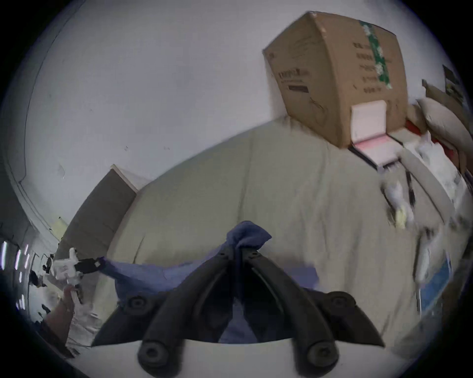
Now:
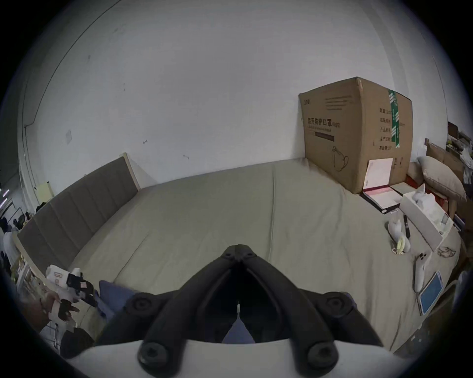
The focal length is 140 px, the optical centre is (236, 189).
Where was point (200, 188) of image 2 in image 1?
[184, 176]
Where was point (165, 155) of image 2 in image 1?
[148, 153]
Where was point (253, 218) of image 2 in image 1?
[226, 200]
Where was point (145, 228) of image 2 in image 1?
[143, 229]
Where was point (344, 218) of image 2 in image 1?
[326, 185]
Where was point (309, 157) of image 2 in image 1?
[291, 114]
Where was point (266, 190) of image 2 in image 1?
[242, 164]
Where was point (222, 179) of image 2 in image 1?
[203, 160]
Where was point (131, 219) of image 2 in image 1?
[132, 224]
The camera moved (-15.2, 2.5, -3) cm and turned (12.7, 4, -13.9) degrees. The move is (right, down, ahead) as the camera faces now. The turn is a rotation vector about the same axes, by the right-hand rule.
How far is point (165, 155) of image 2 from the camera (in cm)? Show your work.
Match in image 1: (148, 153)
Lens distortion: too large to triangulate
Estimated depth ≈ 103.7 cm
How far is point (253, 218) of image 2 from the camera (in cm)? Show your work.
Match in image 1: (226, 200)
Lens distortion: small
With the camera's turn undone = (226, 200) rotated by (-12.7, -4, 13.9) degrees = (209, 228)
Disparity in x = 209 − 253 = -44 px
Pixels from centre = 209 − 236 = -27 px
Depth = (focal length × move right − pixels from centre × move ahead) / disparity = (140 × (-15.2) − (-27) × (-3)) / (-44) = (-2128 − 81) / (-44) = -2209 / (-44) = 50.2 cm
